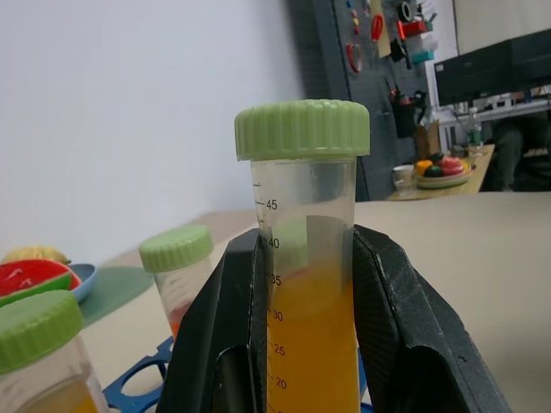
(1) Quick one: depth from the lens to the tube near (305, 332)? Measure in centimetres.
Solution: Approximately 8.9 centimeters.
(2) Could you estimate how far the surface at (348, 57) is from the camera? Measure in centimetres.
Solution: Approximately 110.1 centimeters.
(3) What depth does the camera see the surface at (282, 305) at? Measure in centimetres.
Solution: Approximately 9.0 centimeters.
